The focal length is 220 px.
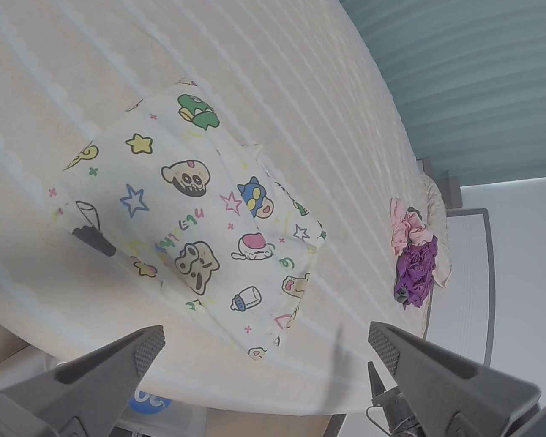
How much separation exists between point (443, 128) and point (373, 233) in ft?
4.684

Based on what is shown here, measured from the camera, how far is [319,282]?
0.395 m

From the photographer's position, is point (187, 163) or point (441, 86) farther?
point (441, 86)

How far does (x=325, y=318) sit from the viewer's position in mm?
401

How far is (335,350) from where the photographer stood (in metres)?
0.419

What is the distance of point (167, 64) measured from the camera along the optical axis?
0.224 m

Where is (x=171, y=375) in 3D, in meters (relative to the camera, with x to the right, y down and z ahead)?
(-0.110, 0.173, 0.193)

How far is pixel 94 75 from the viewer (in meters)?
0.164

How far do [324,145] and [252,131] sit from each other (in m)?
0.199

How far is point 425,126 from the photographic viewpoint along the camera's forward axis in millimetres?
1386

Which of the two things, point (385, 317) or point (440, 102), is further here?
point (440, 102)

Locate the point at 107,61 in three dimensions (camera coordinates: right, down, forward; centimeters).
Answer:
(-18.2, -17.7, 17.3)

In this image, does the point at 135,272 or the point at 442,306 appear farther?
the point at 442,306

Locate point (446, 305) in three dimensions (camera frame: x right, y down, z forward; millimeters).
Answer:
(1131, 561, 1147)

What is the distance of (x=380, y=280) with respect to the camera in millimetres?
612

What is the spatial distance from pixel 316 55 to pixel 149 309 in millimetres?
640

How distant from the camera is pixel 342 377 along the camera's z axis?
438 millimetres

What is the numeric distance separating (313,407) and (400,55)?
69.09 inches

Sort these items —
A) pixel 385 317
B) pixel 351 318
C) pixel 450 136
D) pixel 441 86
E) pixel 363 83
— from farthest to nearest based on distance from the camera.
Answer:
pixel 450 136
pixel 441 86
pixel 363 83
pixel 385 317
pixel 351 318

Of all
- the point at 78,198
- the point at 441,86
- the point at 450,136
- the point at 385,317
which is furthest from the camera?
the point at 450,136

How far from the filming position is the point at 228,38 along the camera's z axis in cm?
29.6

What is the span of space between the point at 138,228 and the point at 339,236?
0.388 metres

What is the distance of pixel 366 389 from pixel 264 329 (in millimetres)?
597
